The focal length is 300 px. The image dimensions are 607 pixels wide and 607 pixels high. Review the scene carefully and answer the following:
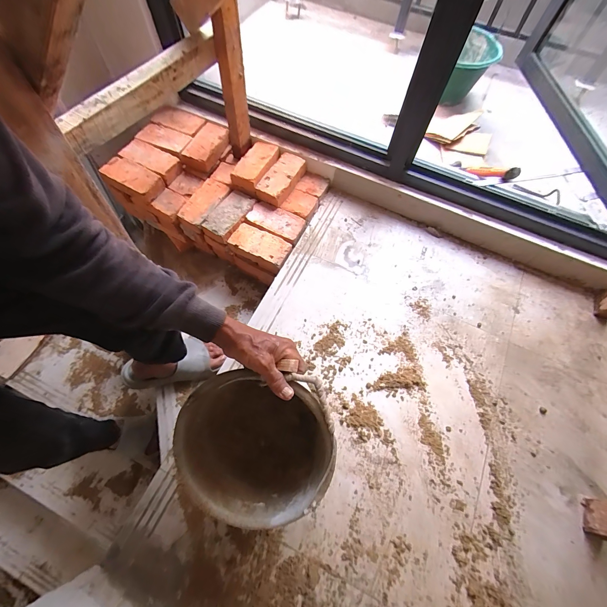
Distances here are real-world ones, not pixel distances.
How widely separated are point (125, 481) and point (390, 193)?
4.099 feet

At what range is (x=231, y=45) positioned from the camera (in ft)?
2.094

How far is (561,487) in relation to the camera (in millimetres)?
598

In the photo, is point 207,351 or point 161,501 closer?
point 161,501

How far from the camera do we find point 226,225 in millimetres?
807

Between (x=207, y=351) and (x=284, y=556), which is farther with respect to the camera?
(x=207, y=351)

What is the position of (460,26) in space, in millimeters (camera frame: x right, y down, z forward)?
(236, -415, 442)

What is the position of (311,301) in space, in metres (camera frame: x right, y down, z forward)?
(0.022, -0.004, 0.752)

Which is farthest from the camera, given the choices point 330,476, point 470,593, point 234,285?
point 234,285

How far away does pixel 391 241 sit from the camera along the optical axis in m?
0.824

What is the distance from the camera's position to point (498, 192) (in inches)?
29.54

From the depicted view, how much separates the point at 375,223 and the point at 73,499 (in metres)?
1.303

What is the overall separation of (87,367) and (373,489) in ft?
3.094

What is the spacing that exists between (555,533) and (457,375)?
324 millimetres

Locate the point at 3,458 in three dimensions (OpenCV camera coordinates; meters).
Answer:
(-0.455, 0.235, 0.448)

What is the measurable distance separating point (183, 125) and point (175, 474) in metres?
0.952

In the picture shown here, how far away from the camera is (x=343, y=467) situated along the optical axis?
0.605 m

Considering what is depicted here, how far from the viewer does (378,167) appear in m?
0.812

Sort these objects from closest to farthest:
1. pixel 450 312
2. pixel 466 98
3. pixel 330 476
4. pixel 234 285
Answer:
pixel 330 476 → pixel 450 312 → pixel 234 285 → pixel 466 98

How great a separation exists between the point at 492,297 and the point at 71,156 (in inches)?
36.95

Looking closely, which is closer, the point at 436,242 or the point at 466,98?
the point at 436,242

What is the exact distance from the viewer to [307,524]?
1.840ft

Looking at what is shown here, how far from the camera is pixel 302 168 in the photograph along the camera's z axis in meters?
0.853
